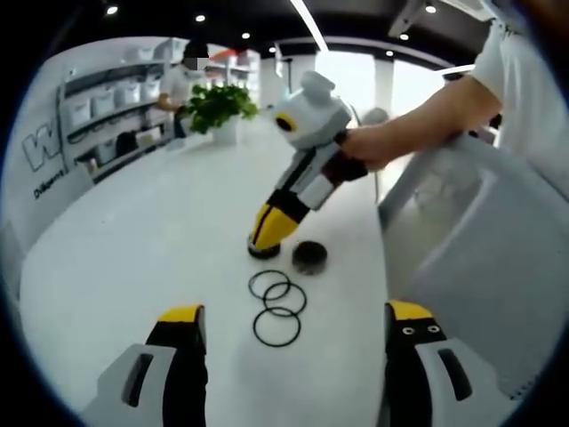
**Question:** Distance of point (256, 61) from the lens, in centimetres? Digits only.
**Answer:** 345.8

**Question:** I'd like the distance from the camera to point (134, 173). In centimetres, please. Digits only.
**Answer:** 59.6

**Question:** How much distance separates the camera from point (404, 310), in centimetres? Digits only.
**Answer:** 8.5

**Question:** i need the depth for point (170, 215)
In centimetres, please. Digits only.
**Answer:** 31.2

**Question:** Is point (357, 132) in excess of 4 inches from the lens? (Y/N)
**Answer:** Y

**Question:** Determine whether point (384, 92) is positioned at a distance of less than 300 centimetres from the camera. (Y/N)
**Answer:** N

